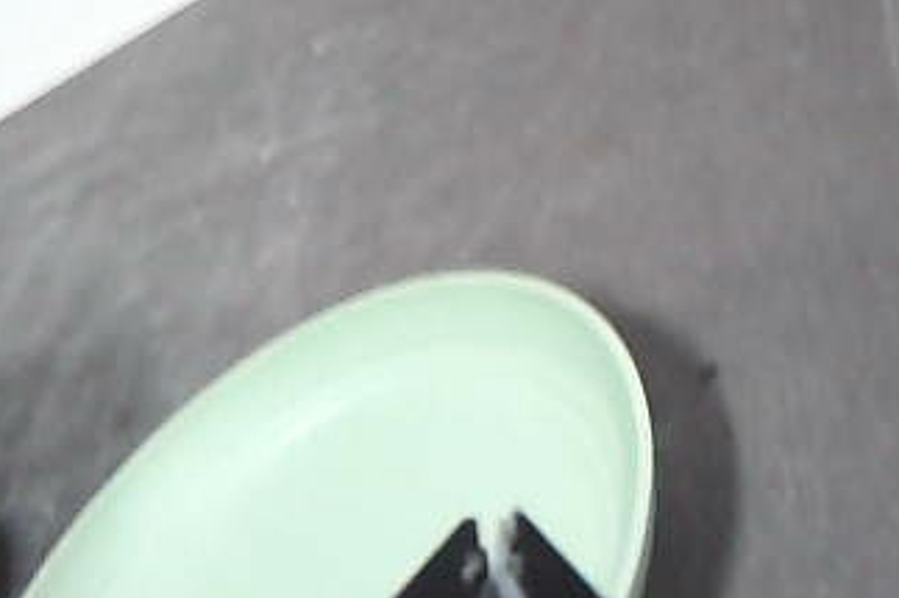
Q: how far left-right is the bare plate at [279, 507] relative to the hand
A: It comes to 6.0 cm left.
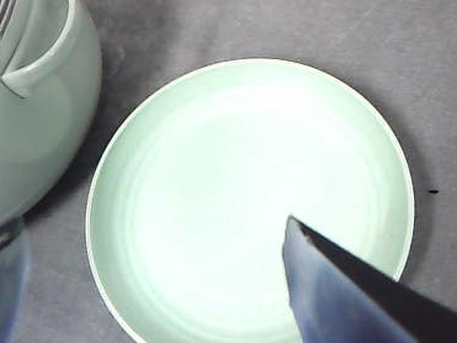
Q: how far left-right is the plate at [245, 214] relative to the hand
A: It comes to 5.7 cm right.
